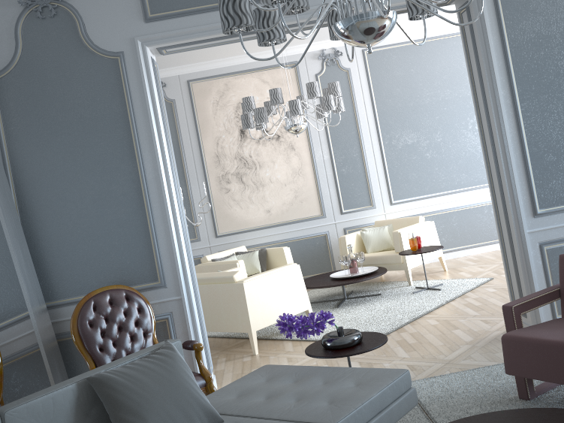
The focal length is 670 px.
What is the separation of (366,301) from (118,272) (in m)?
2.83

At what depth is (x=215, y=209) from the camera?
7657 mm

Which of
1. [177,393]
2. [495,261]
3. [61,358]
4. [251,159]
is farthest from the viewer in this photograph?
[251,159]

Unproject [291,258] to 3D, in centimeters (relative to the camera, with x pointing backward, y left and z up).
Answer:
(-709, -10, -50)

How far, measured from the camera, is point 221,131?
300 inches

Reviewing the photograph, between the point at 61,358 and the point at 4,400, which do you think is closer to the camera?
the point at 4,400

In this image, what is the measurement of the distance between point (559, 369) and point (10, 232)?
9.40ft

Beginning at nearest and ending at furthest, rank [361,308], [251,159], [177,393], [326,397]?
[177,393] → [326,397] → [361,308] → [251,159]

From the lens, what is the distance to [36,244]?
3.99m

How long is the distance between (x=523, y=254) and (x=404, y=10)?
172 centimetres

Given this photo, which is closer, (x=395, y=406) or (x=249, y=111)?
(x=395, y=406)

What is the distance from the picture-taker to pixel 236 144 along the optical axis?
7.64 m

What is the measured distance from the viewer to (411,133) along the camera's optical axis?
772 cm

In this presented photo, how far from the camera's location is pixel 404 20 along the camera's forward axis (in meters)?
7.27

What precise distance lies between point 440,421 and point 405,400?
19.4 inches

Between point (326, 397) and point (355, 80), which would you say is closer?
point (326, 397)

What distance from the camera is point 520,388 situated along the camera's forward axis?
10.5 ft

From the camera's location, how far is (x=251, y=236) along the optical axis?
7686mm

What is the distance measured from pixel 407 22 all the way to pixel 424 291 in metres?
3.09

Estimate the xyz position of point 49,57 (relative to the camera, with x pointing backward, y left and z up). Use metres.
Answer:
(-3.95, 1.39, 0.92)

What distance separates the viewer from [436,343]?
14.6 feet

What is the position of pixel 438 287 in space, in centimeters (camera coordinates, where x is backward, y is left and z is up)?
(-623, -146, -70)

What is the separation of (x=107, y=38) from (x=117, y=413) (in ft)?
7.96
